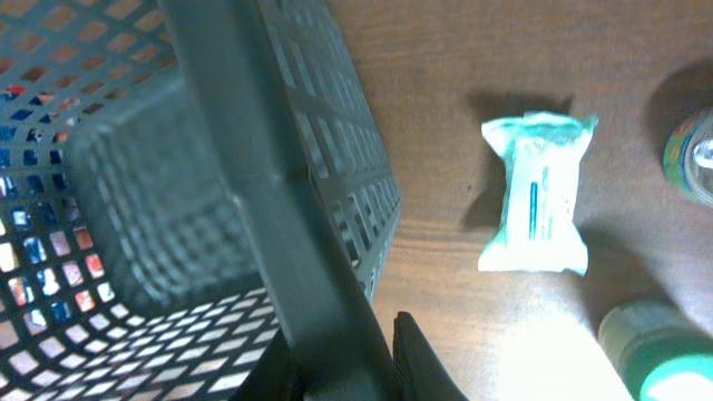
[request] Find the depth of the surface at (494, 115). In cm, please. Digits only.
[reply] 30.4
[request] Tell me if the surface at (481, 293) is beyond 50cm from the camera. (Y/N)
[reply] N
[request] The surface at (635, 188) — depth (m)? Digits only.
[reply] 0.281
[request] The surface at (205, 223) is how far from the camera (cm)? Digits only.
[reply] 38.0
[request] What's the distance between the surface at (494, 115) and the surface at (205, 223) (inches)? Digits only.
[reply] 11.8
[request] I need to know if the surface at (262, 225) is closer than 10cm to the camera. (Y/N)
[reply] Y
